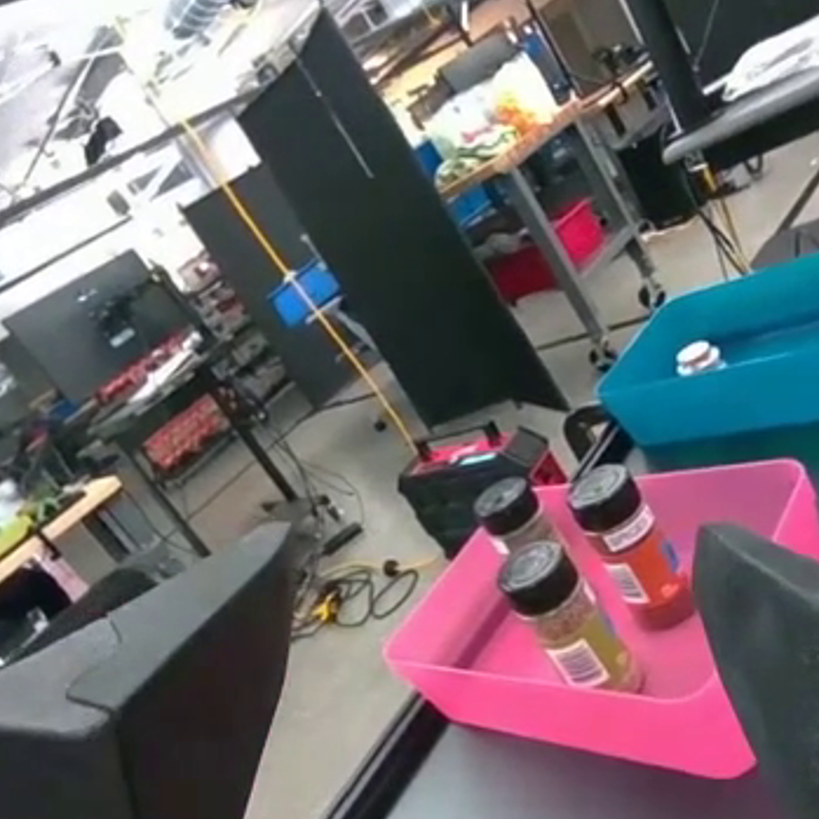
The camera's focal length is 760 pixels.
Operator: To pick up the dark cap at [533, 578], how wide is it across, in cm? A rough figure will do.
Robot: 4
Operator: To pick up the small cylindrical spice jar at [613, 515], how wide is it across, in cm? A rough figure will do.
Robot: 4
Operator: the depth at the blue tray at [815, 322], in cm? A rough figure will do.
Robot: 71
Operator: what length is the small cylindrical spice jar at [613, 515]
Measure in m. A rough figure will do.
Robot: 0.11
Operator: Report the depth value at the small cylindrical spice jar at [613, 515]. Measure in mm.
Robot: 466
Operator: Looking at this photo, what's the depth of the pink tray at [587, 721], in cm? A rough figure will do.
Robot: 42
